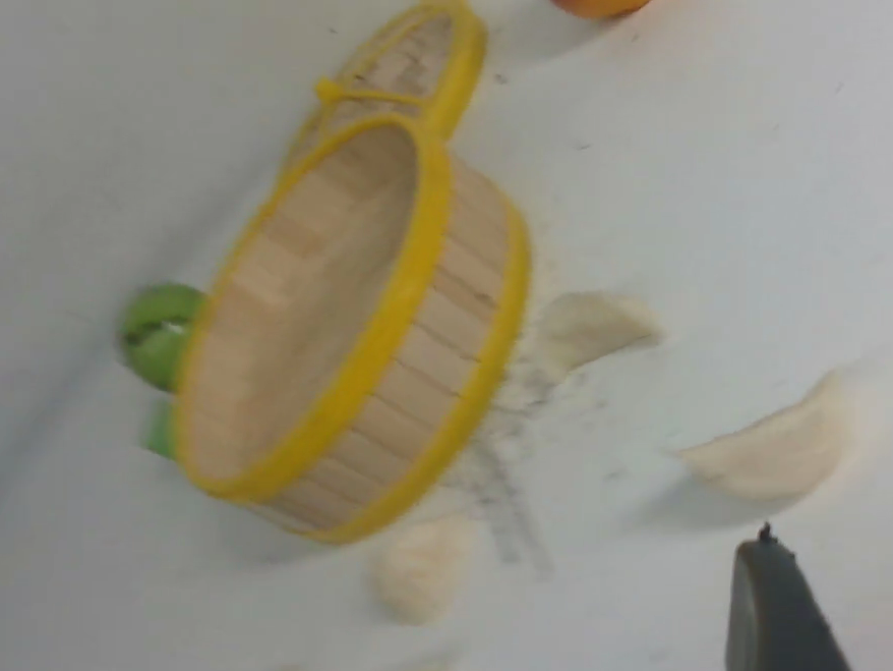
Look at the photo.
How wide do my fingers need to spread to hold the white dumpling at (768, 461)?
It's about 2.5 centimetres across.
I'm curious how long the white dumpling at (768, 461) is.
4.6 centimetres.
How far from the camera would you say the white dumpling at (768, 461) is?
Close to 27.5 centimetres.
